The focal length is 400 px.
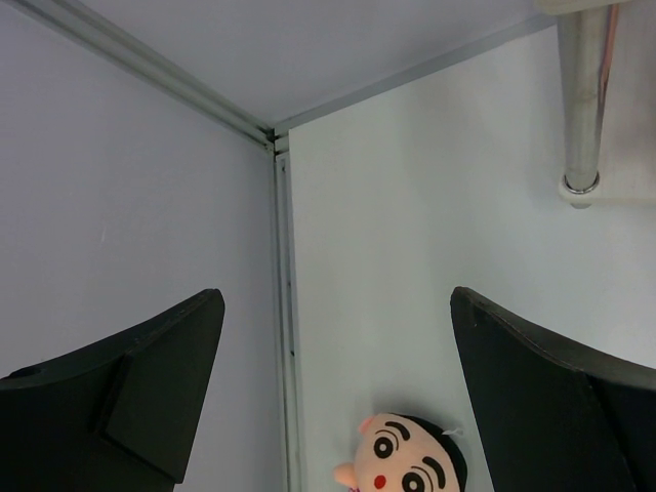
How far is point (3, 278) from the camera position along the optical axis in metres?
0.355

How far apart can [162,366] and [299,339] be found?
502 mm

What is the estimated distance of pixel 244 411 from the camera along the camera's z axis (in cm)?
57.2

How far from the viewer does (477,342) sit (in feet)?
0.397

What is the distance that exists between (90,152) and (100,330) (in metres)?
0.198

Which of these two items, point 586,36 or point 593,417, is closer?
point 593,417

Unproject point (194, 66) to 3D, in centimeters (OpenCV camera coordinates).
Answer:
(-19.2, -24.9, 54.9)

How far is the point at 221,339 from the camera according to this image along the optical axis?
0.565 m

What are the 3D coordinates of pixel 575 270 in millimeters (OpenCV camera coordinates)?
(258, 25, 423)

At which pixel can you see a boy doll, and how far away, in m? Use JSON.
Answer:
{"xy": [404, 465], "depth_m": 0.393}

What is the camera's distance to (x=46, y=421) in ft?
0.199

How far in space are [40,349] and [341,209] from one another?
0.391 metres

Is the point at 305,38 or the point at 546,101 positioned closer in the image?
the point at 546,101

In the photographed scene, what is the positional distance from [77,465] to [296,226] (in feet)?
1.853

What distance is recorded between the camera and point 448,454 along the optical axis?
401 millimetres

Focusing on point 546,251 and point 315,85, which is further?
point 315,85

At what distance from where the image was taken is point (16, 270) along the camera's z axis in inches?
14.38

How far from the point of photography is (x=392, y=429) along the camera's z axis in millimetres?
420
